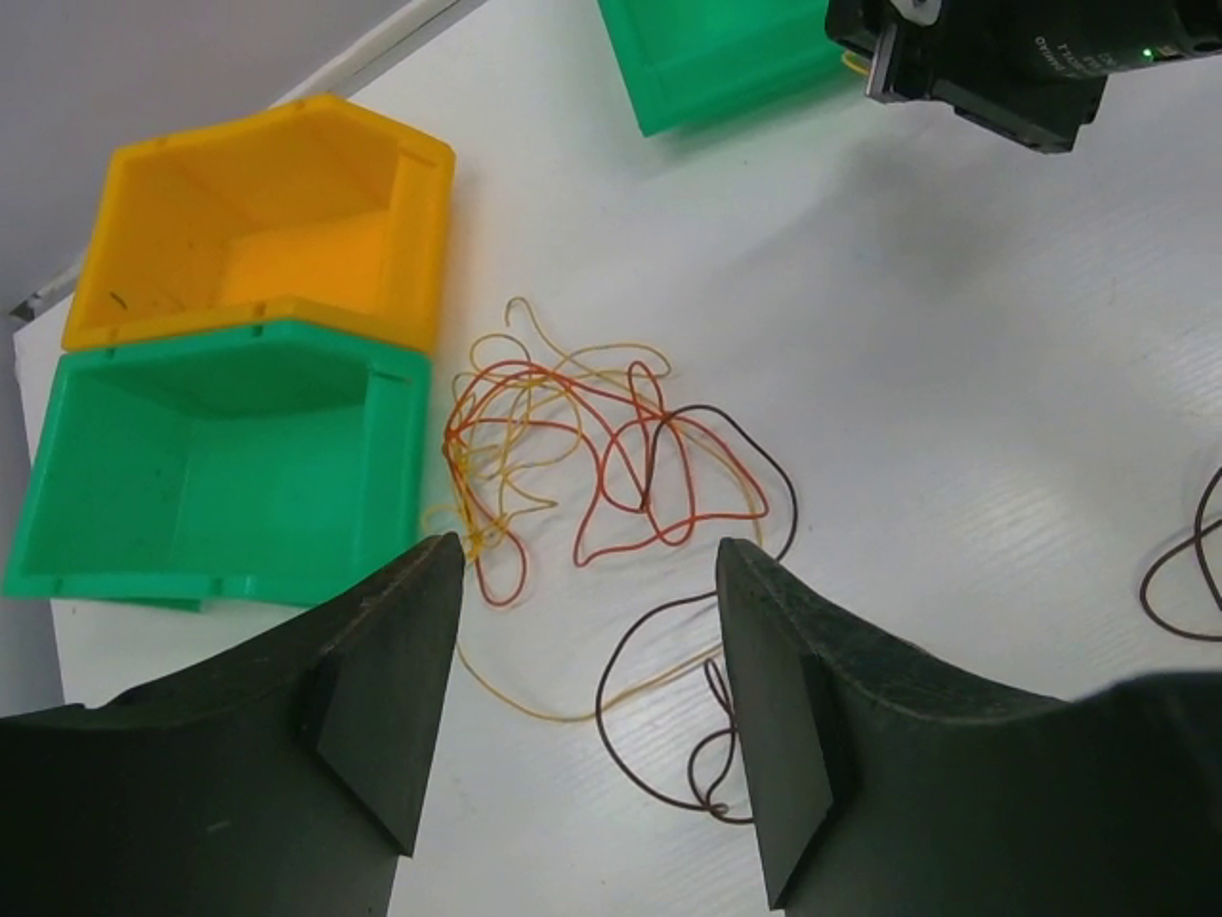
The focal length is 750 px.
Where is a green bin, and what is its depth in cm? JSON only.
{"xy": [191, 459], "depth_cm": 42.0}
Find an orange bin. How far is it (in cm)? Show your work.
Location: (251, 209)
Edge pixels: (97, 221), (447, 225)
Size in the image = √((447 - 97)² + (225 - 221)²) = 350 px
True size ≈ 18.4 cm
Depth = focal length × true size / size in the image = 750 × 18.4 / 350 = 39.4 cm
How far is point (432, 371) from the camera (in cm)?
38.8
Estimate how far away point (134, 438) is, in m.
0.389
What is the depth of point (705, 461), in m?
0.329
